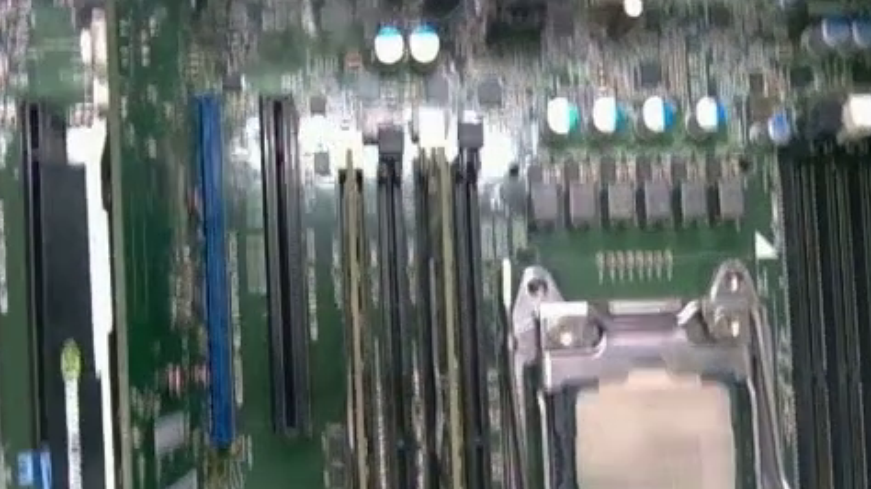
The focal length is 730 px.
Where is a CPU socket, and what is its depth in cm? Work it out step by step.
Pixel: (651, 454)
Edge pixels: (516, 451), (780, 443)
Span in the image = sqrt((780 - 516)**2 + (451 - 443)**2) = 264 px
Physical span ~ 7.5 cm
Distance = focal length * physical span / span in the image = 730 * 7.5 / 264 = 20.7 cm
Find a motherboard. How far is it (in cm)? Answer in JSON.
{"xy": [166, 482], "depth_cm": 14.1}
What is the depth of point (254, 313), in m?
0.20
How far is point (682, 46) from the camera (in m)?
0.20
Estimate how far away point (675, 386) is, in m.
0.20
